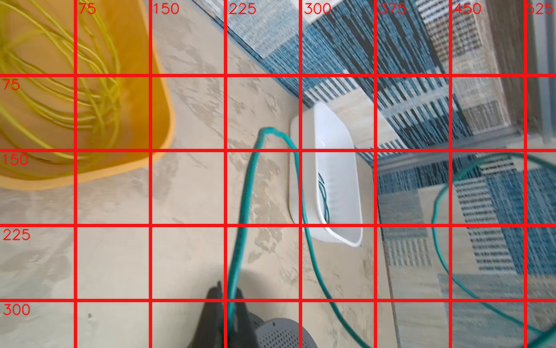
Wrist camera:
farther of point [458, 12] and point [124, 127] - point [458, 12]
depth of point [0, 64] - 171 mm
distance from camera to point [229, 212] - 365 mm
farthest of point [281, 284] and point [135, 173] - point [281, 284]
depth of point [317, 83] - 625 mm
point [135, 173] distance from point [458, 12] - 564 mm
